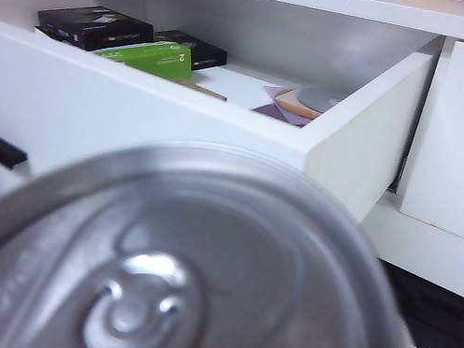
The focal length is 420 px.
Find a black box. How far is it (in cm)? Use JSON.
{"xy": [94, 24], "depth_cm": 53.2}
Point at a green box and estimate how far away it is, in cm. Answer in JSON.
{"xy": [152, 56], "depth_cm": 52.8}
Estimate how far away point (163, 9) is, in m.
0.676
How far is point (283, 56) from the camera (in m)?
0.588
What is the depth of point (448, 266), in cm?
46.5
